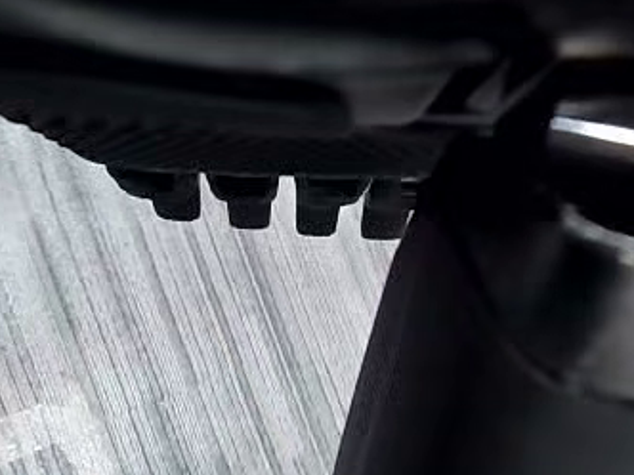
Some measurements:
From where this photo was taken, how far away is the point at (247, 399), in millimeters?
610 millimeters.
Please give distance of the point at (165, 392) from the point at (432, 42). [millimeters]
My estimate is 578 millimeters.
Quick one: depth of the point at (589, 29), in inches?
Approximately 2.0 inches.
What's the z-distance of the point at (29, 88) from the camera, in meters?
It's about 0.071 meters away.
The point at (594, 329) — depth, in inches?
The depth is 1.7 inches.
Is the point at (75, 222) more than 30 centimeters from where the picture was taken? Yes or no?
yes
